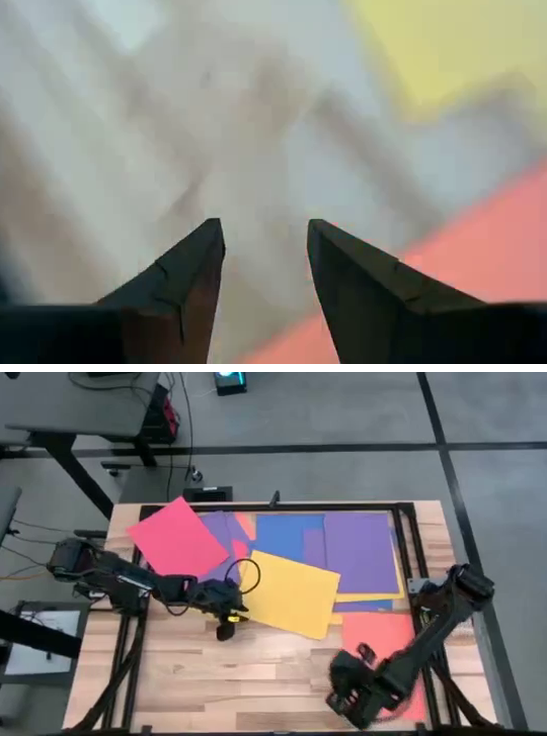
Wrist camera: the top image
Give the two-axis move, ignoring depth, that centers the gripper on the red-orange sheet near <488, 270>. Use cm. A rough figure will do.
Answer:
right by 12, down by 5
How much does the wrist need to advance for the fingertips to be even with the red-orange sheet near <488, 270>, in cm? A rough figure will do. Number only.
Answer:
5
